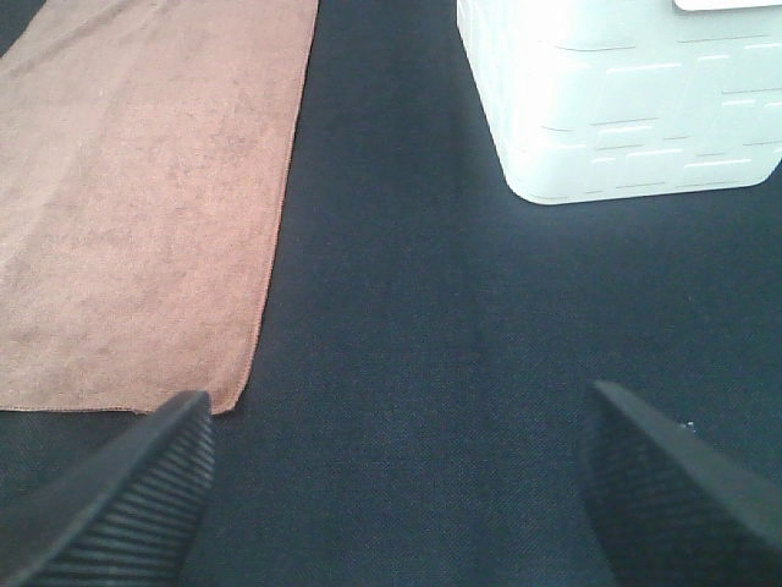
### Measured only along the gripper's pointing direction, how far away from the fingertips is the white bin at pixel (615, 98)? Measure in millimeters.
250

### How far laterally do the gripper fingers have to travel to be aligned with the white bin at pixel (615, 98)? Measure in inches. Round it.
right: 5

